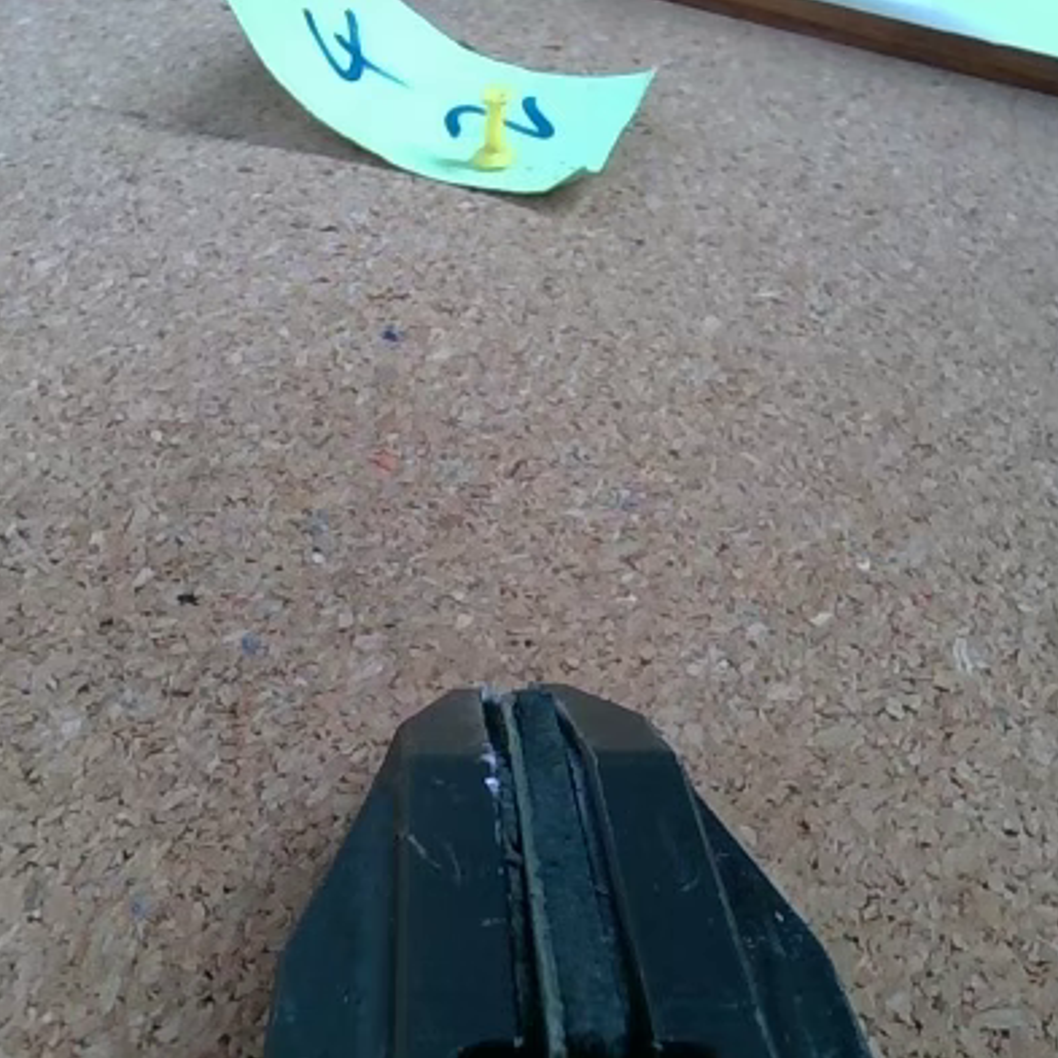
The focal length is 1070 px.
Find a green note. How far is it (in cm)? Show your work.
Location: (356, 57)
Opposite edges: (248, 37), (611, 145)
Span in pixels = √((611 - 248)² + (145 - 37)²) = 379 px
True span ≈ 6.9 cm
Depth = focal length × true span / span in pixels = 1070 × 6.9 / 379 = 19.5 cm
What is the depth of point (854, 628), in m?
0.12
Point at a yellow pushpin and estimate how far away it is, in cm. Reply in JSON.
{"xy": [496, 154], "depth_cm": 19.2}
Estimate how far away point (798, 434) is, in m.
0.15
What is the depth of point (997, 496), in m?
0.14
